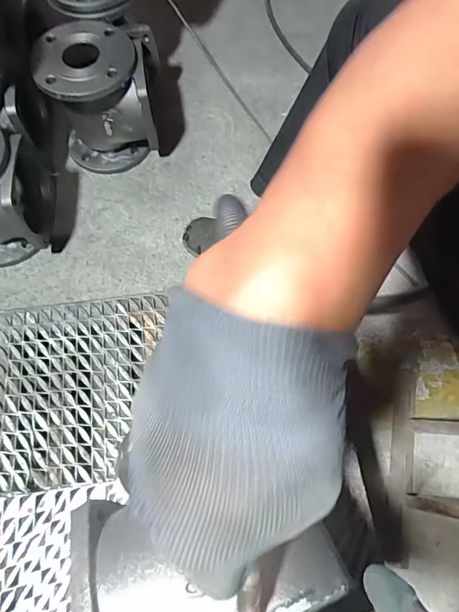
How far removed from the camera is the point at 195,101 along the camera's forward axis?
34.07 inches

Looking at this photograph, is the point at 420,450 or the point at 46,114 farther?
the point at 46,114

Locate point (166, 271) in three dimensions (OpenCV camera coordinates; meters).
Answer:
(-0.116, -0.064, 0.770)

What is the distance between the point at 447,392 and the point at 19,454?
0.634 meters

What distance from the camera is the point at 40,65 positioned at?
67.9 cm

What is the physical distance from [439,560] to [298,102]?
0.649 m

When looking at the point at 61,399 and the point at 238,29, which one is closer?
the point at 61,399

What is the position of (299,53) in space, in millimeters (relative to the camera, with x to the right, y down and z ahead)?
(143, -514, 855)

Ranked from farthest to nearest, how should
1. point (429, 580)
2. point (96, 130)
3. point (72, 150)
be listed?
point (72, 150)
point (96, 130)
point (429, 580)

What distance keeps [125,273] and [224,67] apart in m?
0.468

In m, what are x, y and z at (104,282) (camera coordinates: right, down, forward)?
(-0.226, -0.042, 0.759)

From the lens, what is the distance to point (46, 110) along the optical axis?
0.802m

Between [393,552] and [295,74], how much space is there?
87.1 cm

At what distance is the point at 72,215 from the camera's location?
801mm

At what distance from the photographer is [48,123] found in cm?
81.1

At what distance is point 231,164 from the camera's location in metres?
0.835

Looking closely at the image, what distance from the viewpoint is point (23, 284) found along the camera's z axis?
76.0 cm

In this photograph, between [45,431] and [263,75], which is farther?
[263,75]

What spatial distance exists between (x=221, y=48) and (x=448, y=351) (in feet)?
2.354

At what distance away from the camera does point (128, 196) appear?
0.823 metres

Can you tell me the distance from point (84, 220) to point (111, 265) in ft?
0.353

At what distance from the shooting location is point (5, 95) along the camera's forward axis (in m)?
0.675

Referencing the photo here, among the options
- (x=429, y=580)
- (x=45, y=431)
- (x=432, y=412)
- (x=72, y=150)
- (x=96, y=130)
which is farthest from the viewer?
(x=72, y=150)
